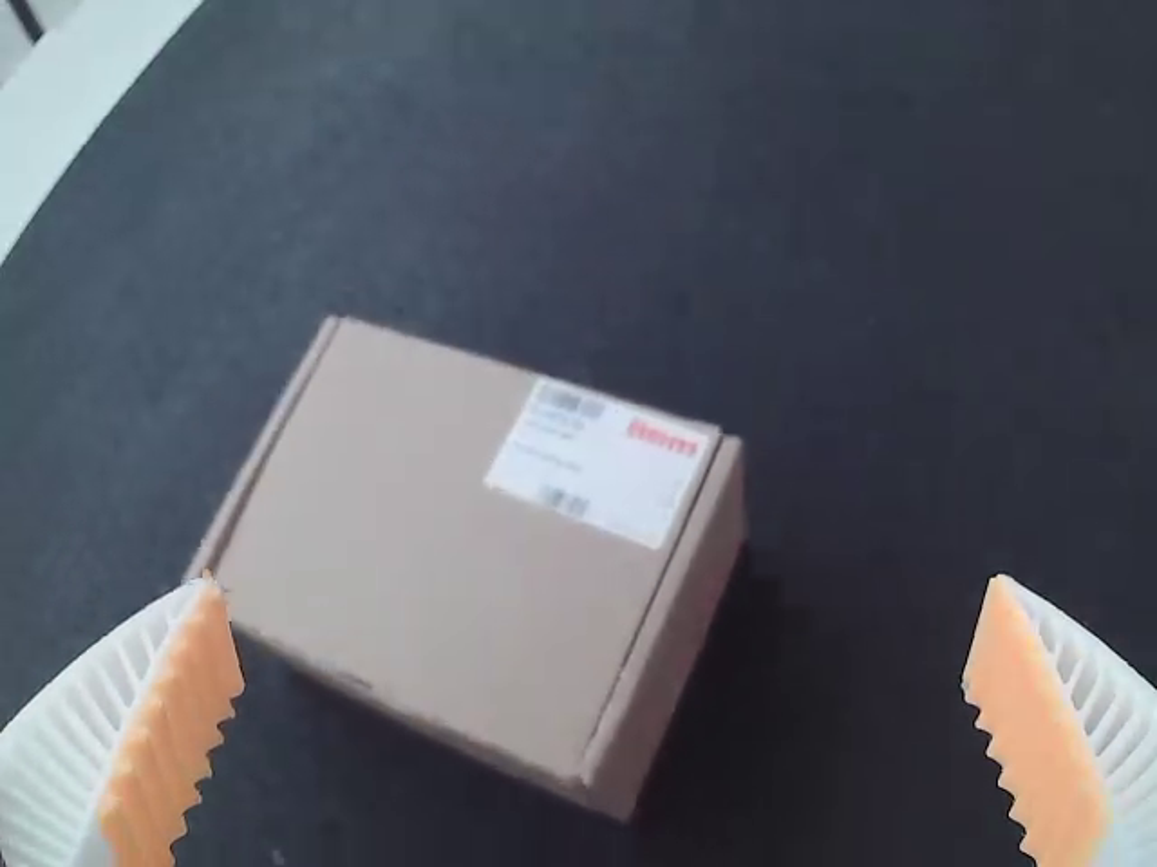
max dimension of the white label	66 mm
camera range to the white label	342 mm
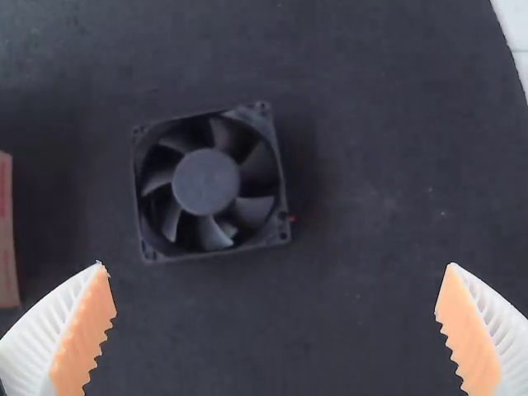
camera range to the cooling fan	272 mm
